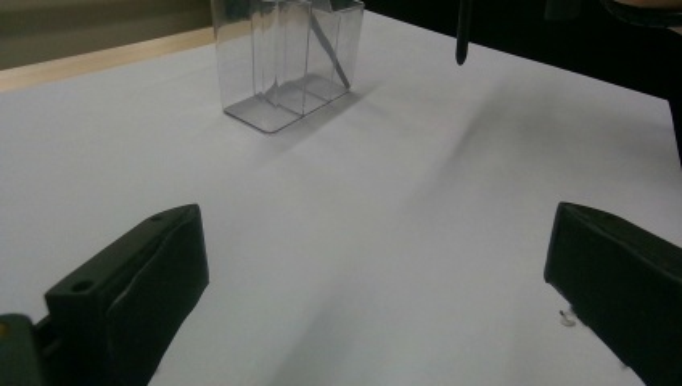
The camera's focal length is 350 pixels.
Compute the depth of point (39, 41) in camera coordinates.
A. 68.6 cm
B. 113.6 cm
B.
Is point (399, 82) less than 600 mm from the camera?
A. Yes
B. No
A.
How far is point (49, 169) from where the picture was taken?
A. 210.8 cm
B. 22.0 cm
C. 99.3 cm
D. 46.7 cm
B.
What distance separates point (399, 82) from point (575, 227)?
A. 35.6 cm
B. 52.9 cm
A.
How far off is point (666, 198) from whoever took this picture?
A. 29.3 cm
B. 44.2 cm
A.
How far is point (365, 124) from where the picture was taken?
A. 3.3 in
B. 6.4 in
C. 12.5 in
C.
